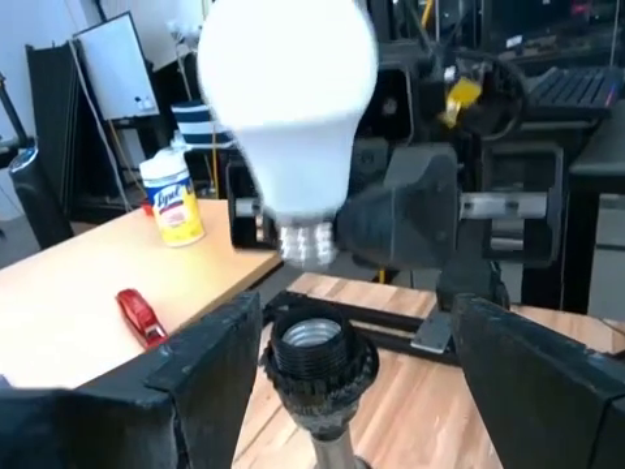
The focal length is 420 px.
Q: How far ahead along the tool axis is the socket near (318,365) from the TCP in centimeters?
A: 2.7
Q: lateral/vertical alignment correction for the socket near (318,365)
I need it in centimeters. Positive means left and down.
A: (0.7, 3.7)
